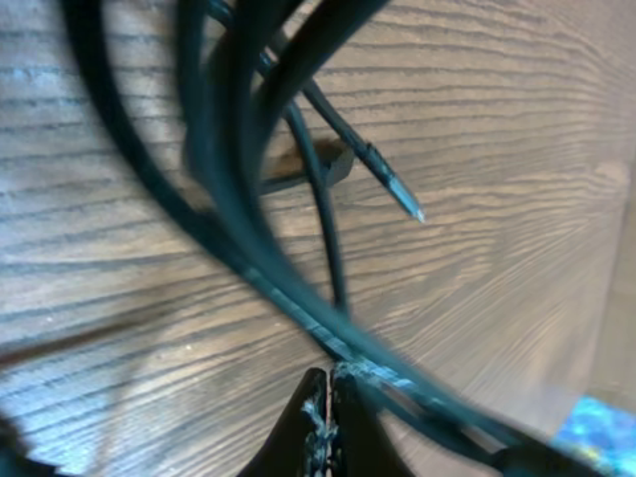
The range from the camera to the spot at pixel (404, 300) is 25cm.
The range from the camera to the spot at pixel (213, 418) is 17cm.
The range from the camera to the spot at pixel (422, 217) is 25cm.
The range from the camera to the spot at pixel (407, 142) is 22cm.
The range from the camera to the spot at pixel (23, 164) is 11cm.
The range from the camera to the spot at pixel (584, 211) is 51cm.
